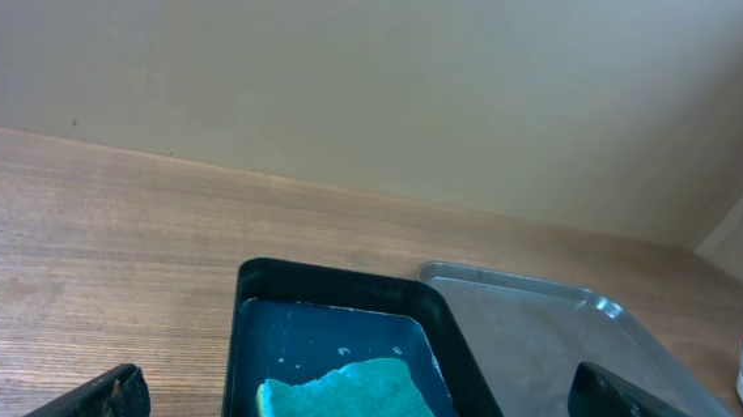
The range from the camera to the tray at (x=543, y=326) is 47.6cm.
Horizontally, the tray at (x=543, y=326) is offset from the gripper to the right.
